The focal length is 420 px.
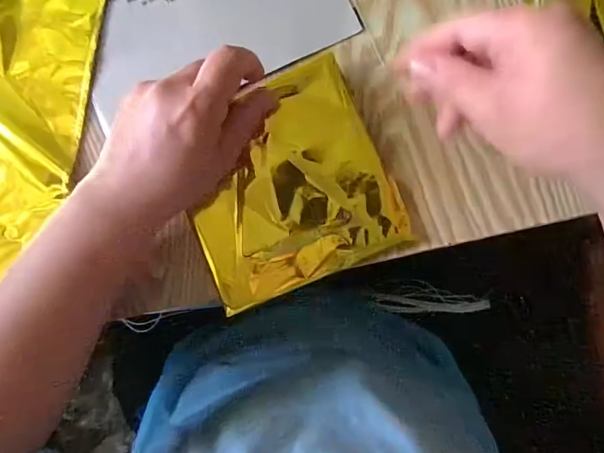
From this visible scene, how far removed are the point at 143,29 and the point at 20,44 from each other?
9.2 cm

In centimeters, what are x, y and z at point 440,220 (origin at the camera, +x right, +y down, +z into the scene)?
(9.5, -0.4, 29.6)

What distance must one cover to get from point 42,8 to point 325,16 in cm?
20.5

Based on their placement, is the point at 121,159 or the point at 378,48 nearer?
the point at 121,159

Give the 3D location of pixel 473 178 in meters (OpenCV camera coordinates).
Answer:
(0.117, -0.033, 0.295)

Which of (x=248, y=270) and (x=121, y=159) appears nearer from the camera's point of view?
(x=121, y=159)

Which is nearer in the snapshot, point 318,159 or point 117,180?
point 117,180

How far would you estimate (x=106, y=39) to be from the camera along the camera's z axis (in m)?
0.30

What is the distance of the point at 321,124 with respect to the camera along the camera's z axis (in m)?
0.29

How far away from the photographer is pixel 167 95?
0.750 feet

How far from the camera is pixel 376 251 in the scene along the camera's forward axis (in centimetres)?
29.2

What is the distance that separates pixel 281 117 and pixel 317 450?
20.6 cm

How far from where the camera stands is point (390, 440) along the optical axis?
0.24m

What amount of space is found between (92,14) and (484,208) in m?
0.31

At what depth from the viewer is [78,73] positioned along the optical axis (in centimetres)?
29.8

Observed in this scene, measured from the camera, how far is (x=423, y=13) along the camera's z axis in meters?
0.30

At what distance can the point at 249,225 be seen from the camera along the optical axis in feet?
0.96

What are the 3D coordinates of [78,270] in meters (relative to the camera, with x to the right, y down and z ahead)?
(-0.142, 0.028, 0.261)

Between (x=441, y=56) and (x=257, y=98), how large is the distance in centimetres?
11.1

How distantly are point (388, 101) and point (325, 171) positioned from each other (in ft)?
0.21

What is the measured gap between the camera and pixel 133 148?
23.5cm
